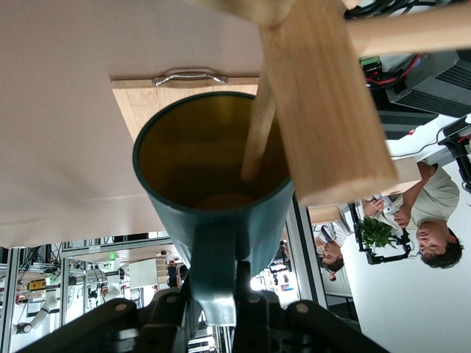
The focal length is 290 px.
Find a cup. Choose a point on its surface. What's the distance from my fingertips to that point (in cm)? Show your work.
Where the fingertips would meet: at (219, 287), depth ~ 16.4 cm
Cup: at (221, 220), depth ~ 11.5 cm
Ahead = object depth - fingertip depth = 11.5 - 16.4 = -4.9 cm
Right of the fingertips ~ 0.4 cm
Down from the fingertips ~ -4.6 cm
Straight-line distance = sqrt(ahead**2 + right**2 + down**2) = sqrt((-4.9)**2 + 0.4**2 + (-4.6)**2) = 6.7 cm
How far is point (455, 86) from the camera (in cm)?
50.8
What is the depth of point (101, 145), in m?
0.620
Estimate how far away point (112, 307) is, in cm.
11.0
